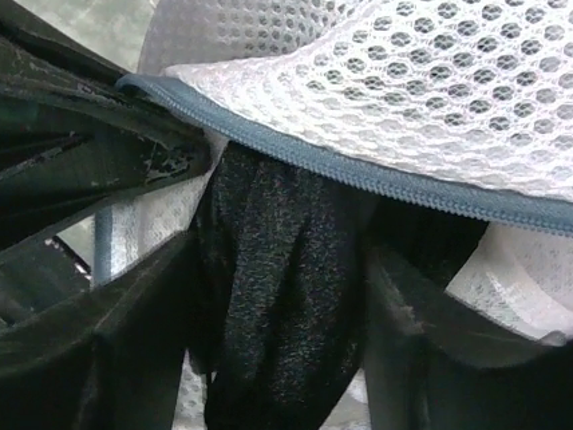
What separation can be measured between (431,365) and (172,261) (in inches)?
2.69

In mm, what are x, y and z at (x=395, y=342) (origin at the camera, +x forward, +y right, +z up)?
(92, 17, -20)

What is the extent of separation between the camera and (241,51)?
0.425 ft

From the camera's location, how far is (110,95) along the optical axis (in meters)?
0.129

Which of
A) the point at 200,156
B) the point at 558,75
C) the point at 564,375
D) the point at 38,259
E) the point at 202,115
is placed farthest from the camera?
the point at 38,259

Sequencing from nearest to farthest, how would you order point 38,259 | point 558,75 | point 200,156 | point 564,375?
1. point 564,375
2. point 558,75
3. point 200,156
4. point 38,259

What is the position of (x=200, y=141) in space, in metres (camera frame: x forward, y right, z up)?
(0.150, -0.022, 0.019)

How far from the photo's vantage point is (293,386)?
0.411ft

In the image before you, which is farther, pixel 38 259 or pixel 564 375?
pixel 38 259

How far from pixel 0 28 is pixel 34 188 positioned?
0.123ft

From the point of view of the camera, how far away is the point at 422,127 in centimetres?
10.1

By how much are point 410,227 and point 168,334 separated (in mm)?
59

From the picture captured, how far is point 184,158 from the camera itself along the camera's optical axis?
15.0 cm

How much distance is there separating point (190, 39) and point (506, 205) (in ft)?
0.276

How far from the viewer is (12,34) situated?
0.118 metres

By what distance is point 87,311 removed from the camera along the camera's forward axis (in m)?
0.094

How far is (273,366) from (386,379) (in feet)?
0.108

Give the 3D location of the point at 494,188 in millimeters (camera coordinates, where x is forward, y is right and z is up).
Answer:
(101, 36, 5)

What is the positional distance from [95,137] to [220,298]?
4.7 centimetres

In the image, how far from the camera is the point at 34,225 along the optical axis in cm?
14.0

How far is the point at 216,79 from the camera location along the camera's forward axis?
11.3 centimetres

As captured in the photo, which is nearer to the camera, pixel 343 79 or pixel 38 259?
pixel 343 79
